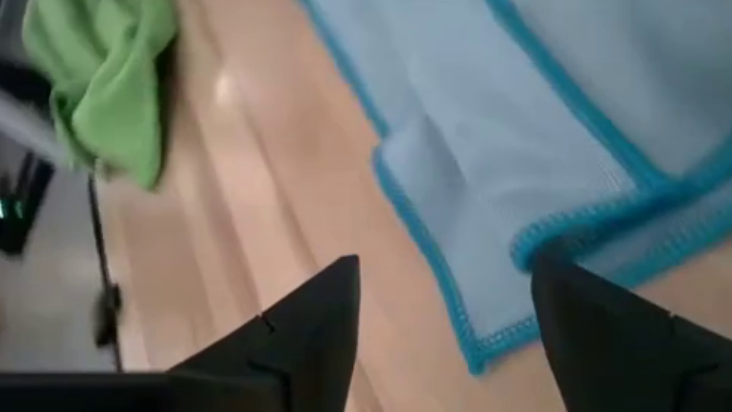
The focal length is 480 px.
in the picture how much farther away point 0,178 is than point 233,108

38.1 centimeters.

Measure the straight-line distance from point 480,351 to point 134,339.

30.1 centimeters.

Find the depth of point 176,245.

33.1 centimeters.

